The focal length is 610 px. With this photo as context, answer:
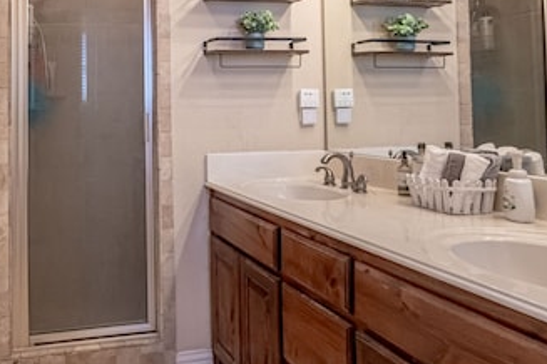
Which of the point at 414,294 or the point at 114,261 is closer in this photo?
the point at 414,294

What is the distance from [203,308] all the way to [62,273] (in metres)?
0.68

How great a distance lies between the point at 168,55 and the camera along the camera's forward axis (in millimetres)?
2651

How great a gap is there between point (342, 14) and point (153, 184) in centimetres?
116

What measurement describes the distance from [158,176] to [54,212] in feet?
1.80

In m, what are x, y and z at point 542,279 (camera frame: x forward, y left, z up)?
(1.42, -0.60, -0.22)

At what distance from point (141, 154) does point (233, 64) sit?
1.98 feet

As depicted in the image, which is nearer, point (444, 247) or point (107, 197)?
point (444, 247)

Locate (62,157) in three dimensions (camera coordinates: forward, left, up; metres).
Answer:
(2.76, 0.98, 0.11)

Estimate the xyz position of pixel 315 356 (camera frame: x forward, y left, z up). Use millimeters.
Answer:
(1692, -111, -476)

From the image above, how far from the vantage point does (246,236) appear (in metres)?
2.23

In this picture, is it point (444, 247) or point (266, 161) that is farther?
point (266, 161)

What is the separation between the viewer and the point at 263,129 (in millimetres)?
2839

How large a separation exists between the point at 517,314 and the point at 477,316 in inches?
3.9

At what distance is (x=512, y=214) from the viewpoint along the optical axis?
5.55 feet

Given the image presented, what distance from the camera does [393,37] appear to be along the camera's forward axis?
254 cm

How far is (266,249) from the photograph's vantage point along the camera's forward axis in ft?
6.69

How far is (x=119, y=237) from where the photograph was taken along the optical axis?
113 inches

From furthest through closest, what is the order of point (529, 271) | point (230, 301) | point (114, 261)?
point (114, 261) > point (230, 301) > point (529, 271)

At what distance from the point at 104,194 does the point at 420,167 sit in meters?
1.50

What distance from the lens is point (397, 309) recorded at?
132 cm

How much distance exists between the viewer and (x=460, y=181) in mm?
1850

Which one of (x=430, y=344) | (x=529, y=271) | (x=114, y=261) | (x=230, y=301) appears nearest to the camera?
(x=430, y=344)
